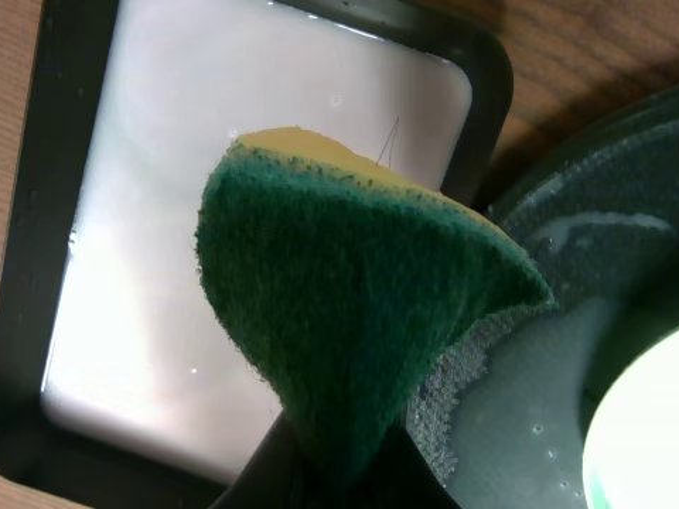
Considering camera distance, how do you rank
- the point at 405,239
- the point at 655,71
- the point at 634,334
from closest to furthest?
the point at 405,239, the point at 655,71, the point at 634,334

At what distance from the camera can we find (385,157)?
22.0cm

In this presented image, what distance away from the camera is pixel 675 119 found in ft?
0.673

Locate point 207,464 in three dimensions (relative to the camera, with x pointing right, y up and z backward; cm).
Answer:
(-7.7, -12.2, -26.4)

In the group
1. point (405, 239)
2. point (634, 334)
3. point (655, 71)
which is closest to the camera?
point (405, 239)

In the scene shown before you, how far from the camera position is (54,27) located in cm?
18.3

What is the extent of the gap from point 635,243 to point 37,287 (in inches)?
11.57

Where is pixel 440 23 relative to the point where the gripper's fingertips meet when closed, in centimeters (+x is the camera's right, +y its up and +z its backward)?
(4.1, 12.4, -8.4)

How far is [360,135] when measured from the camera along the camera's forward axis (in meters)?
0.218

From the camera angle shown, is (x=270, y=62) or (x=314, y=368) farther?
(x=270, y=62)

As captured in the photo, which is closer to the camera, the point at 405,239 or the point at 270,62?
the point at 405,239

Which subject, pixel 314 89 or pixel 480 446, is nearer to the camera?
pixel 314 89

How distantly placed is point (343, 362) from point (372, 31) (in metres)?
0.181

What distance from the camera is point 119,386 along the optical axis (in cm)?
25.6

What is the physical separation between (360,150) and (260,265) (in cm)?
15.9

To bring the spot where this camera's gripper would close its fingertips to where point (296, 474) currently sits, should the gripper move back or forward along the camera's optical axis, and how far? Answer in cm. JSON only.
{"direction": "back", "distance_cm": 3.1}

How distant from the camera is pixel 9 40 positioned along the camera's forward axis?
22.3 cm

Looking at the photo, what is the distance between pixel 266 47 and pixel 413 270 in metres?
0.179

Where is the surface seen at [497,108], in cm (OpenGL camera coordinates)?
(6.3, 5.9, -18.4)

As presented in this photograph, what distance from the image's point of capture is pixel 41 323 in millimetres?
238

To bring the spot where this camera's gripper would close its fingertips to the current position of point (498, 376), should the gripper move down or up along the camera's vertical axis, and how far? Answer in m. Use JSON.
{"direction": "down", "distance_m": 0.030}

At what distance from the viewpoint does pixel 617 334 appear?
0.232 meters

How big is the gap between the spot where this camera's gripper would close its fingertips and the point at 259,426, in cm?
17.8

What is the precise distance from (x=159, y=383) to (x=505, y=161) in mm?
217

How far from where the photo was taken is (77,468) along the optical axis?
0.246 meters

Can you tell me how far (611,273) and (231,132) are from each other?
19.8cm

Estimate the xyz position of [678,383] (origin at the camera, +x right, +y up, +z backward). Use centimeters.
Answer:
(17.5, -6.7, -23.5)
